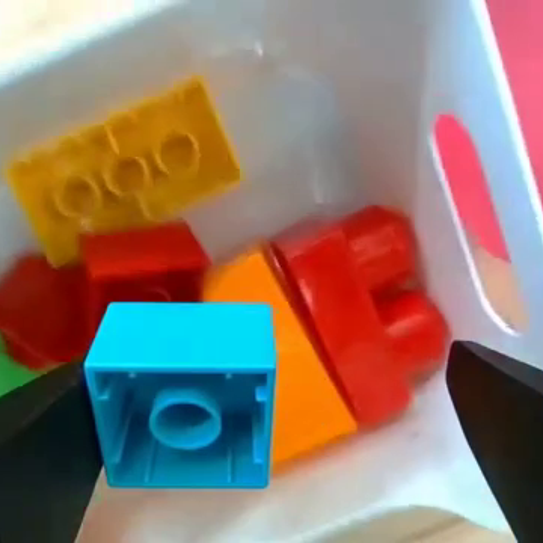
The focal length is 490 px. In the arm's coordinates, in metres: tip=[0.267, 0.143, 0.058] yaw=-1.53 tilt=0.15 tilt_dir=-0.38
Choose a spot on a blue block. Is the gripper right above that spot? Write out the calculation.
Blue block: pixel (183, 395)
Spot straight below the gripper: (271, 314)
Offset right in the image ≈ -0.022 m
Offset up in the image ≈ 0.002 m
Image right, in the arm's axes = (cos(yaw), sin(yaw)) = (cos(-1.53), sin(-1.53)) = (0.041, -0.999)
Image up, in the arm's axes = (-sin(yaw), cos(yaw)) = (0.999, 0.041)
Move = offset right * image right + offset up * image up = -0.022 * (0.041, -0.999) + 0.002 * (0.999, 0.041) = (0.001, 0.022) m
New position = tip + move = (0.267, 0.143) + (0.001, 0.022) = (0.268, 0.165) m
Distance to move = sqrt(0.001^2 + 0.022^2) = 0.022 m
Lined up (within 0.02 m)? 0.022 >= 0.02, so no
